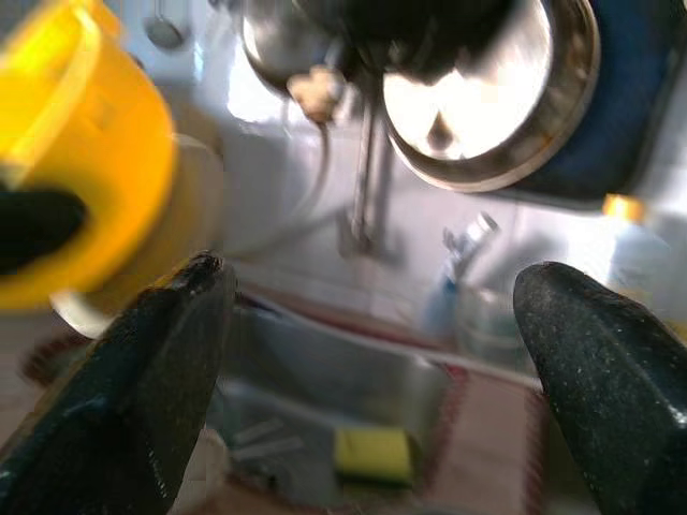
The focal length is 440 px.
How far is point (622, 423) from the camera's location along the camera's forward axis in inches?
2.56

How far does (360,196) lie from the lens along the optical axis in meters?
0.644

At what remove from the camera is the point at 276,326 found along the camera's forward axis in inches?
25.91

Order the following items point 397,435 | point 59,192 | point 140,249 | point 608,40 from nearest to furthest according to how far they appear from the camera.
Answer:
1. point 59,192
2. point 140,249
3. point 608,40
4. point 397,435

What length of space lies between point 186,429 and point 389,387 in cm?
54.8

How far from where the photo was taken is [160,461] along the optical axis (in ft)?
0.210

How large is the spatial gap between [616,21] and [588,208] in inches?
8.18

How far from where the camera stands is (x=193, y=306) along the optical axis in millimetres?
74

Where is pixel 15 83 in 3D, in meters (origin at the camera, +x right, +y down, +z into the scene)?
(-0.141, -0.072, 0.184)

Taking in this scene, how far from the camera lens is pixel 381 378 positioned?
0.594m

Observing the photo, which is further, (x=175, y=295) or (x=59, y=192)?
(x=59, y=192)

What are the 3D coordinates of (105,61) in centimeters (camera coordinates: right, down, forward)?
(-7.3, -5.8, 13.1)

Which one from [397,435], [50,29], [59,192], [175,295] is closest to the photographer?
[175,295]

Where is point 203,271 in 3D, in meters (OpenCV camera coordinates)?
(-0.028, 0.004, 0.085)

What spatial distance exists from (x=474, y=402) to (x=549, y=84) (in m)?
0.350

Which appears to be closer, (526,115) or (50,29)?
(50,29)

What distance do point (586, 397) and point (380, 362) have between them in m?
0.532

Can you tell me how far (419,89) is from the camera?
0.555 m

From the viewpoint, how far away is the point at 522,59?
0.473 meters

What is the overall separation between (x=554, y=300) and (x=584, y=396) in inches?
0.74

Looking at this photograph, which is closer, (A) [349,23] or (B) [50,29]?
(B) [50,29]

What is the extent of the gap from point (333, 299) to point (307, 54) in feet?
1.221

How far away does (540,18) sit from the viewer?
460 mm
